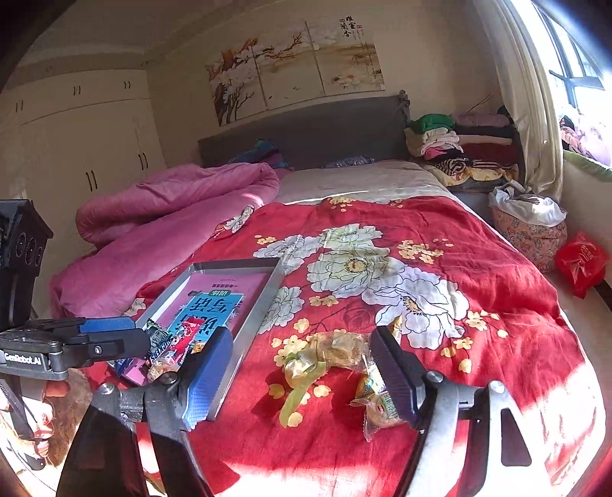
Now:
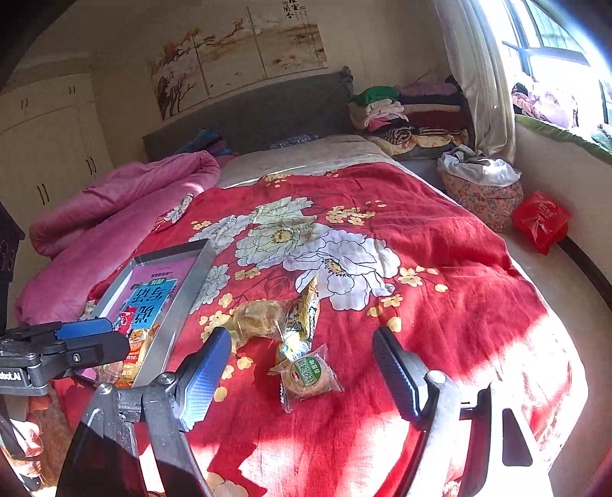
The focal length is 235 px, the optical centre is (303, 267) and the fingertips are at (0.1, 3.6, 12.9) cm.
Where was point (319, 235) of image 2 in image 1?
[395, 271]
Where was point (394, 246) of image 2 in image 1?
[464, 290]
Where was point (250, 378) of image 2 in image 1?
[328, 407]
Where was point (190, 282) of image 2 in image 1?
[261, 300]
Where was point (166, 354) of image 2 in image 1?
[233, 372]
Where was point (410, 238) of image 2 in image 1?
[479, 283]
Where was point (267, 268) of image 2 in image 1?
[345, 298]
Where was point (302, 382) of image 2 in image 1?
[386, 414]
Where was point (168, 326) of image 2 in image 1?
[238, 344]
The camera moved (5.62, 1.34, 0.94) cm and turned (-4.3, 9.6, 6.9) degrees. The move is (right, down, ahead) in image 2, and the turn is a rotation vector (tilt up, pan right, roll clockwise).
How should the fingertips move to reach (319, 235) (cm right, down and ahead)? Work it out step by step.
In image 1: (395, 271)
Lens distortion: too large to triangulate
Estimated depth ≈ 34.9 cm
Right of the camera = (x − centre x) × depth / focal length = (319 − 303) × 34.9 / 235 = 2.4 cm
Down from the camera = (y − centre y) × depth / focal length = (235 − 267) × 34.9 / 235 = -4.8 cm
Offset = (right, down, depth) − fingertips = (2.4, -4.8, 34.9) − (0.1, 3.6, 12.9) = (2.3, -8.4, 22.0) cm
Would closing now pinch that exact spot? no
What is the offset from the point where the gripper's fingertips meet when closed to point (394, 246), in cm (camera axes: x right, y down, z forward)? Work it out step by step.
In image 1: (464, 290)
Lens distortion: too large to triangulate
Estimated depth ≈ 29.2 cm
Right of the camera ≈ 11.9 cm
Down from the camera ≈ -2.7 cm
Offset = (right, down, depth) − fingertips = (11.9, -2.7, 29.2) − (0.1, 3.6, 12.9) = (11.8, -6.3, 16.3) cm
Would closing now pinch that exact spot? no
